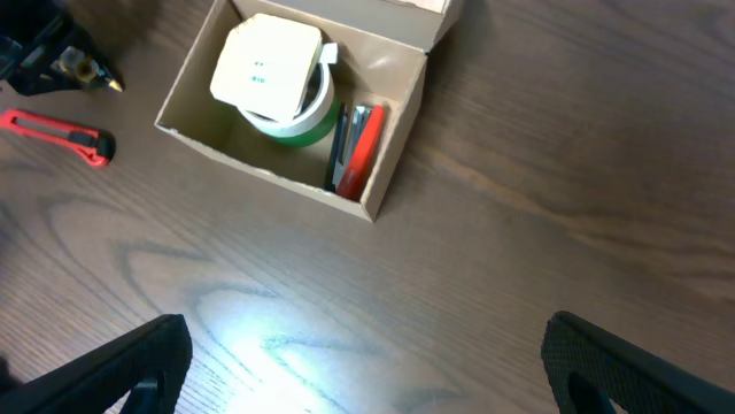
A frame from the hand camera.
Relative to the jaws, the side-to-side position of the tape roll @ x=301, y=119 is 0.055 metres left.
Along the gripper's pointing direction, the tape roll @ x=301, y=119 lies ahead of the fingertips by 0.248 metres.
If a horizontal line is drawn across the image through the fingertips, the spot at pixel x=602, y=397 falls below it.
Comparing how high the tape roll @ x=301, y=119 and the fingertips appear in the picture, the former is higher.
